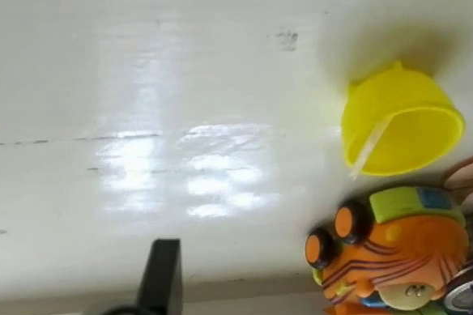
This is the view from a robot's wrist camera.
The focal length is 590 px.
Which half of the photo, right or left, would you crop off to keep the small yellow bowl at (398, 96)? Left.
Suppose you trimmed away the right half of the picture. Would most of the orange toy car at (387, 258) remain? No.
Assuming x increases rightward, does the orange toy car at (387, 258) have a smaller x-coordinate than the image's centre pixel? No.
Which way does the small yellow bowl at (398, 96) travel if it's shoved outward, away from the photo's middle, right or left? Right.
